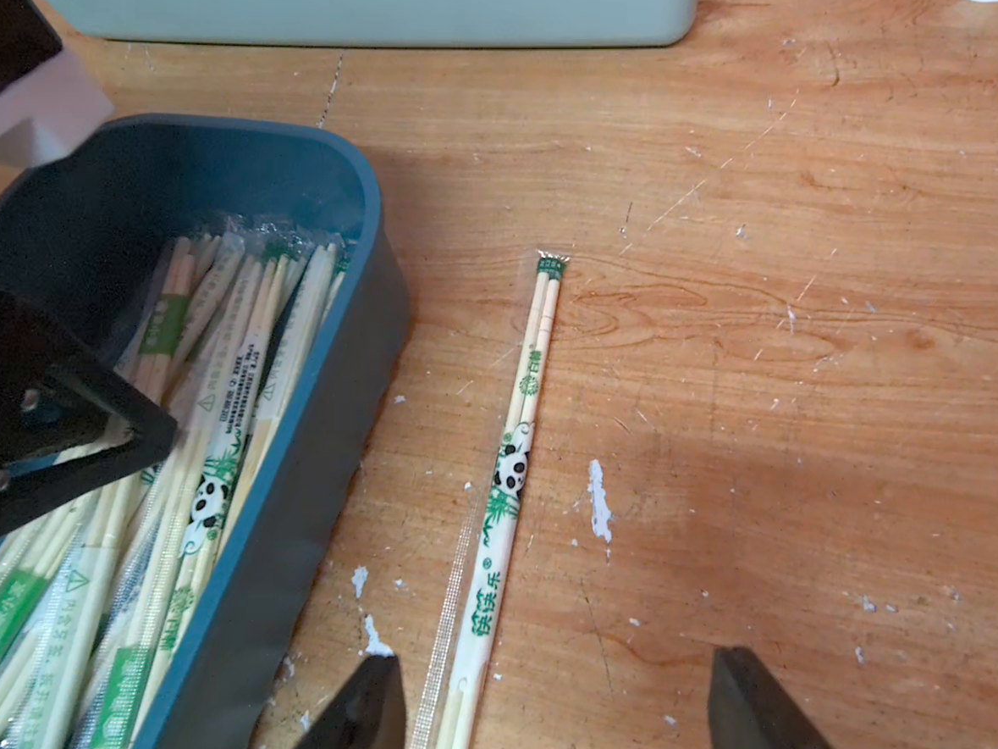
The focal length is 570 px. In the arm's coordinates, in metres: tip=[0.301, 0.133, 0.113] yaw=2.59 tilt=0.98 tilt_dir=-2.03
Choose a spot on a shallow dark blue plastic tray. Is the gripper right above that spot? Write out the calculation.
Shallow dark blue plastic tray: at (74, 236)
Where the gripper would land: (599, 691)
Error right in the picture ≈ -0.221 m
Error up in the picture ≈ 0.159 m
Picture right, in the arm's axes = (cos(yaw), sin(yaw)) = (cos(2.59), sin(2.59)) = (-0.852, 0.524)
Picture up, in the arm's axes = (-sin(yaw), cos(yaw)) = (-0.524, -0.852)
Move = error right × picture right + error up × picture up = -0.221 × (-0.852, 0.524) + 0.159 × (-0.524, -0.852) = (0.105, -0.251) m
Target = tip + move = (0.301, 0.133) + (0.105, -0.251) = (0.406, -0.118) m
Length of the move = √(0.105² + (-0.251)²) = 0.272 m
Lined up (within 0.02 m)? 0.272 ≥ 0.02, so no
